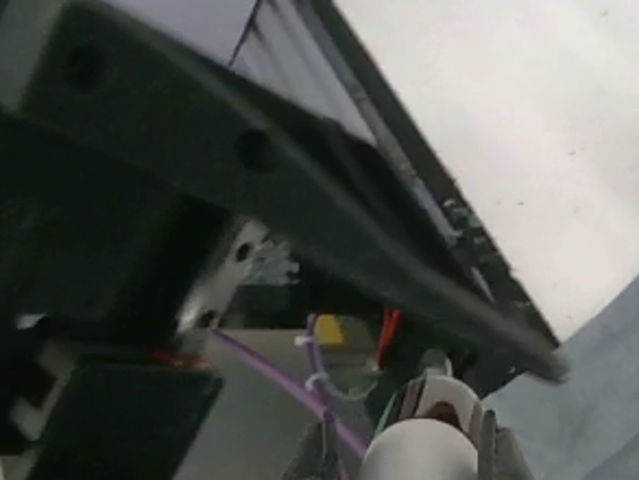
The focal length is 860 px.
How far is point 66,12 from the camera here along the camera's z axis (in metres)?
0.140

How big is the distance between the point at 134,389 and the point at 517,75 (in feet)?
1.107

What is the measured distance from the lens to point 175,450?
23.0cm

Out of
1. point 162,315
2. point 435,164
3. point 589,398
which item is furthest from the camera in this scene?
point 435,164

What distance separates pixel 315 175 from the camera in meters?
0.164

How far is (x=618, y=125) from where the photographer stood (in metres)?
0.415

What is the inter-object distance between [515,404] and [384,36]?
0.957ft

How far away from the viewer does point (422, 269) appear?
17.2cm

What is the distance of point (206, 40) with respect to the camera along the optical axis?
75.2 centimetres

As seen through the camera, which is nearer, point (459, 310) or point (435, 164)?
point (459, 310)

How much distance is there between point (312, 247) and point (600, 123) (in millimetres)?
301

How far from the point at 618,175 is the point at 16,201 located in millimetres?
320

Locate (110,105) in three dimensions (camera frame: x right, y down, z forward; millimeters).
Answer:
(-33, -21, 149)

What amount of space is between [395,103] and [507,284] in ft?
0.532

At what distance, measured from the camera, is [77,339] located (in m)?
0.205

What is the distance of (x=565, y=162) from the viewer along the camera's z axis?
0.443 m

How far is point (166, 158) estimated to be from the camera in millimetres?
156

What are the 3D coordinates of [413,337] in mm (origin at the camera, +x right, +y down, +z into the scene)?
(59, 61, 533)

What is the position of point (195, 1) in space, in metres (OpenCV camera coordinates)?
(-0.095, -0.187, 0.722)

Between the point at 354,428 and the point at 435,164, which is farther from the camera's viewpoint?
the point at 354,428

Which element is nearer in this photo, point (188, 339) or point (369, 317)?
point (188, 339)

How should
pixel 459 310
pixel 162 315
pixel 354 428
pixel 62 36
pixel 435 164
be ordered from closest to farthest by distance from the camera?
pixel 62 36 < pixel 459 310 < pixel 162 315 < pixel 435 164 < pixel 354 428

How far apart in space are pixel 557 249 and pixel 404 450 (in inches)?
13.43
